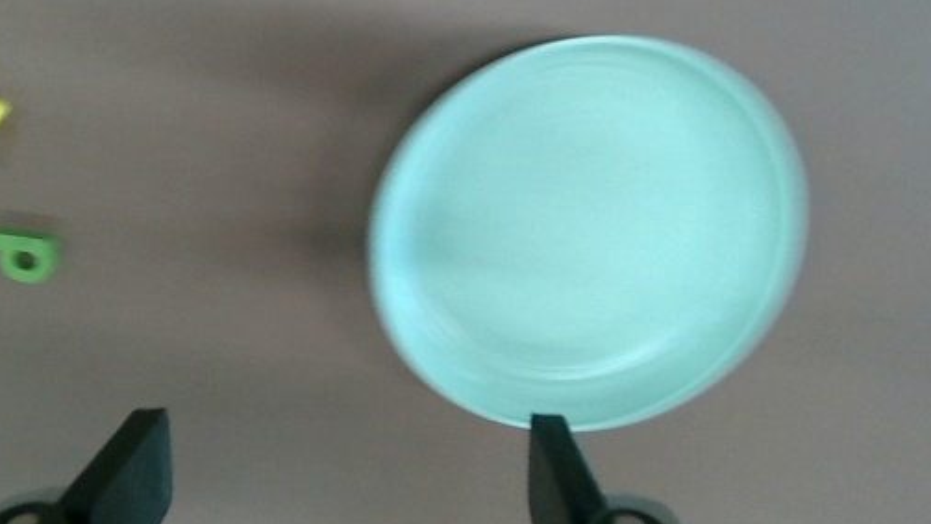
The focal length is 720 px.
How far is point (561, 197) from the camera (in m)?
0.34
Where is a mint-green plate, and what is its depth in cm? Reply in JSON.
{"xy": [589, 217], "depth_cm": 34.9}
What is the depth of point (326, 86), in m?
0.33
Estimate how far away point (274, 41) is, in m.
0.32
